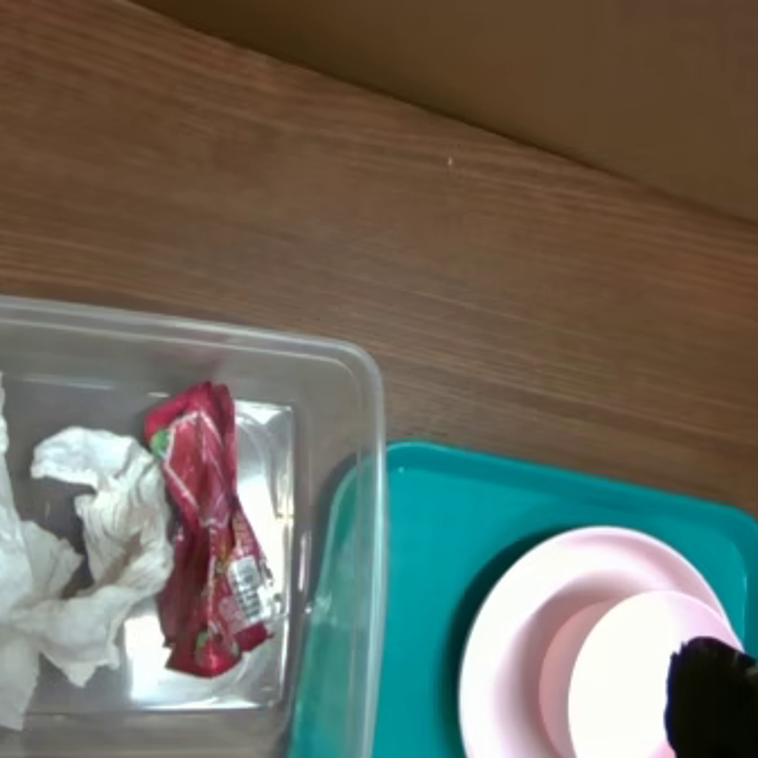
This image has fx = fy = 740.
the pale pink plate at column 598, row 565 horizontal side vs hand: right
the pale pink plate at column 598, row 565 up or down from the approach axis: down
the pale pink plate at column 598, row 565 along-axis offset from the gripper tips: 27.4 centimetres
